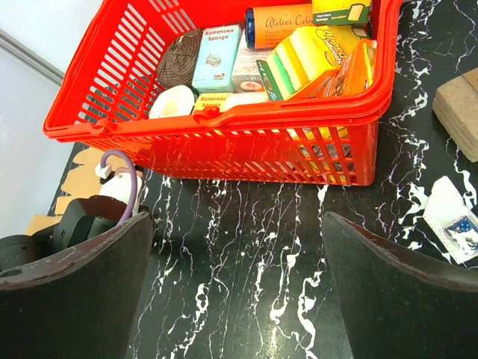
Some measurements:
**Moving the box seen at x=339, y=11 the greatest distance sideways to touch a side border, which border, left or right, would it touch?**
left

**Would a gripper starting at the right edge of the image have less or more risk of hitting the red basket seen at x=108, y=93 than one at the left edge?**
less

